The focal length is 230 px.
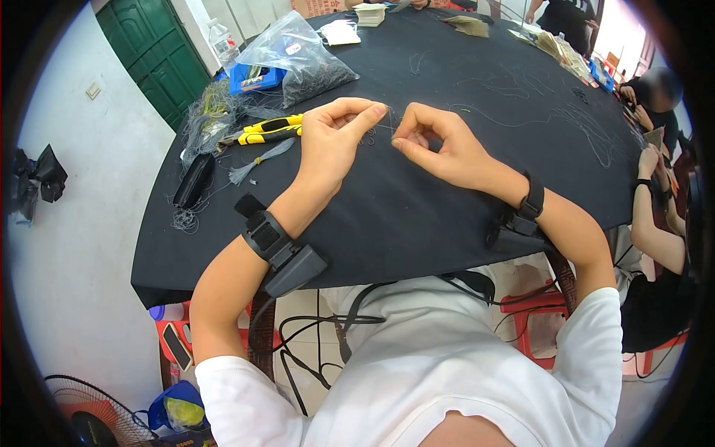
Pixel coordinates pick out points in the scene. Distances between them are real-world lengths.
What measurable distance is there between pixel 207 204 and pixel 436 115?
348mm

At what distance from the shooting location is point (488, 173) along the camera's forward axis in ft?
0.633

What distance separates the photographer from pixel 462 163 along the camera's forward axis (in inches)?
7.50

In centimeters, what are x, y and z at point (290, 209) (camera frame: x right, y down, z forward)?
(-6.1, -1.3, 20.2)

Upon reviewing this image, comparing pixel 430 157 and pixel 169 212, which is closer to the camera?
pixel 430 157

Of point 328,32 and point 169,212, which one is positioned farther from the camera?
point 328,32

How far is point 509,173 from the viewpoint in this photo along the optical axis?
19.2 cm

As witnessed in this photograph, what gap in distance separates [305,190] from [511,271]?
1.093m

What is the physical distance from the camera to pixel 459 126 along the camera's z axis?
0.582 ft

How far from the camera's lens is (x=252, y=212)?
0.201 metres

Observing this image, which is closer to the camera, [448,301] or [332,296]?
[448,301]

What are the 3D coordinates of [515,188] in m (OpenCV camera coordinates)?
(0.165, -0.038, 0.193)

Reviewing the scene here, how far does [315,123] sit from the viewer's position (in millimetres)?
199

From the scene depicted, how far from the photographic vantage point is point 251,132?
344 millimetres

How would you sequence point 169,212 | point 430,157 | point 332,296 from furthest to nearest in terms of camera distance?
point 332,296 → point 169,212 → point 430,157

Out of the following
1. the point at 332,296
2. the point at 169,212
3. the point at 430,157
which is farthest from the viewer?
the point at 332,296

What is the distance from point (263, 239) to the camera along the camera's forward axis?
19.8 cm

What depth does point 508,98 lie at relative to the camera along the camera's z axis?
0.337 meters

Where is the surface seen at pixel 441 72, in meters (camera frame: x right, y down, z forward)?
(0.182, -0.327, 0.384)

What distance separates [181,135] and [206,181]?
0.246 m

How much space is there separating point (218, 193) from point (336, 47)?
0.509 m

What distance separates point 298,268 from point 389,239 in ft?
0.342

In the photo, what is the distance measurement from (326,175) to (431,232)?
0.134 meters
